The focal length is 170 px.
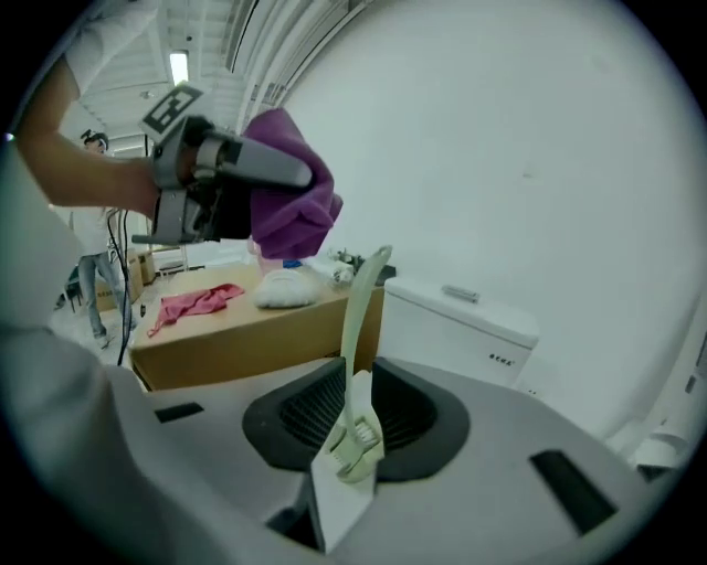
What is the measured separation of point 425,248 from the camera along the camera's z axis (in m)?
0.568

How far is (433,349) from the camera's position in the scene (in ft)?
1.156

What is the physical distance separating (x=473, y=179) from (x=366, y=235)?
0.503 m

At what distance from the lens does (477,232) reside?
426 millimetres

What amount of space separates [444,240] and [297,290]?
0.485m

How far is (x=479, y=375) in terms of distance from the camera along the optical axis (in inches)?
10.59

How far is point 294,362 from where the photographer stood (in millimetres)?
436

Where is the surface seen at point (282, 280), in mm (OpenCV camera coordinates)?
(-199, 13, 425)

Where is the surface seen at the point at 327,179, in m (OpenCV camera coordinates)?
(-0.027, -0.092, 0.144)

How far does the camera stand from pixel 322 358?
503mm

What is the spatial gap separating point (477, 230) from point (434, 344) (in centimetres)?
35.8

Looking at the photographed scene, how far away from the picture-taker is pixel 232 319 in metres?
0.338

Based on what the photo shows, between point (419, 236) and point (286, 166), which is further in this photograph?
point (419, 236)

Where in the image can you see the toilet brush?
[351, 327]

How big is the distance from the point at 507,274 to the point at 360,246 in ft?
2.047

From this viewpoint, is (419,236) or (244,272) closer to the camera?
(419,236)

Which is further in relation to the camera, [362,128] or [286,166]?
[362,128]

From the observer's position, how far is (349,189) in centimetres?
83.2
